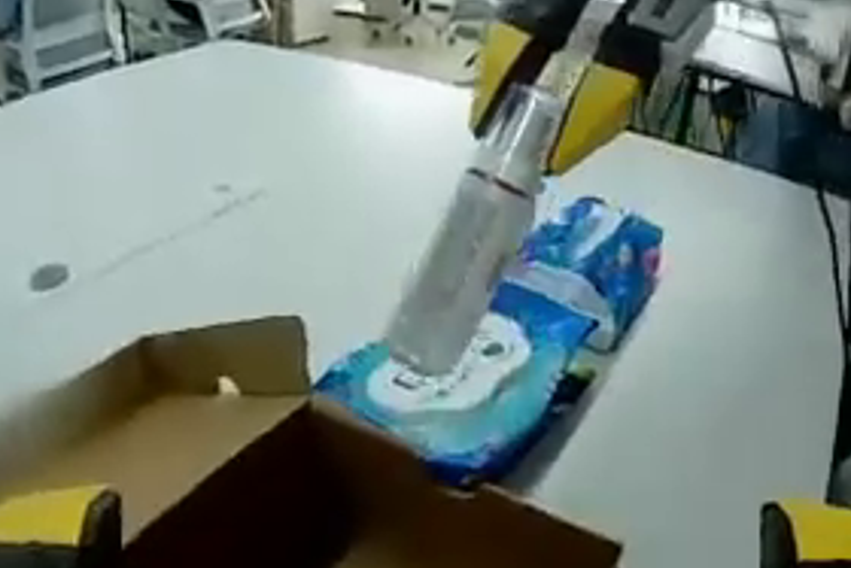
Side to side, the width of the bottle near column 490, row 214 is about 3.1cm.
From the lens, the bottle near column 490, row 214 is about 24.7cm away.
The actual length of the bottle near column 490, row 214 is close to 12.4cm.
